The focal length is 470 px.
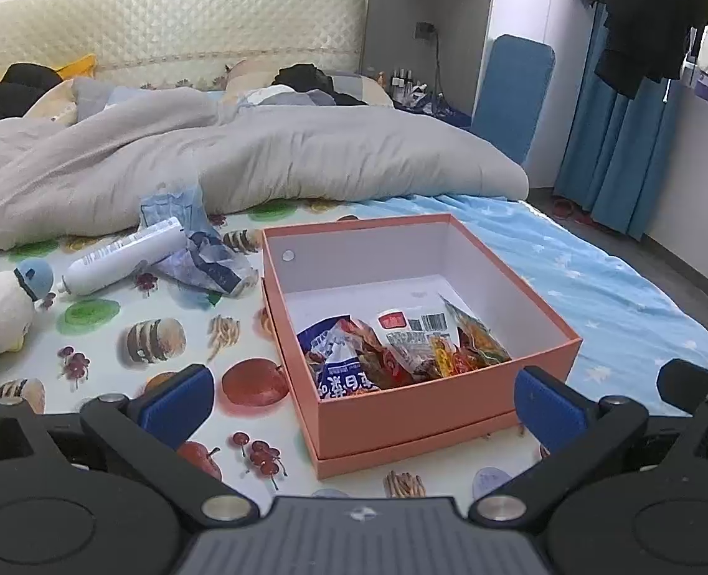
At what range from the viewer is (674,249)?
2062mm

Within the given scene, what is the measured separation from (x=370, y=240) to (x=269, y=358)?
24.4 cm

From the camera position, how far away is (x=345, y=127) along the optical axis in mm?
1100

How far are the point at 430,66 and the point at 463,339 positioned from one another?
6.498ft

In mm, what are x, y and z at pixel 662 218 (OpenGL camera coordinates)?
(1648, 346, -2089)

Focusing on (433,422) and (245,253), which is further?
(245,253)

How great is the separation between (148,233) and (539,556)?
2.458 feet

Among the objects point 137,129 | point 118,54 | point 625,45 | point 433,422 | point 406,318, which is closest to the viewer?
point 433,422

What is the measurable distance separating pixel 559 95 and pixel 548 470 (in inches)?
100.44

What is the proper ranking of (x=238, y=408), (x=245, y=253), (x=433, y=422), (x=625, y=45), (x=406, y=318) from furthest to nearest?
(x=625, y=45) → (x=245, y=253) → (x=406, y=318) → (x=238, y=408) → (x=433, y=422)

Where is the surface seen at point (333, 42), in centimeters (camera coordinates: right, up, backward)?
(-10.2, 113.6, -196.4)

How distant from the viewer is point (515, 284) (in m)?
0.594

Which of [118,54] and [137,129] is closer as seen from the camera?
[137,129]

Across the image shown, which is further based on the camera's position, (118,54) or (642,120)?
(642,120)

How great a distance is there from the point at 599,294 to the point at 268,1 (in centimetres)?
180.5

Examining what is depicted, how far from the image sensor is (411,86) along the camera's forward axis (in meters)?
2.189

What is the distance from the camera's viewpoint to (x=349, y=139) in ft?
3.379

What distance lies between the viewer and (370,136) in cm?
107.0

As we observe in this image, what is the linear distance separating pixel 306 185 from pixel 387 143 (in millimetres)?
236

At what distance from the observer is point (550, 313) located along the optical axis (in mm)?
528

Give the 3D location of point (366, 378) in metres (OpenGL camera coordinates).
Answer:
(0.014, -0.101, -0.517)

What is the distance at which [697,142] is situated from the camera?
69.66 inches

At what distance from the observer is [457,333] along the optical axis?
597 mm
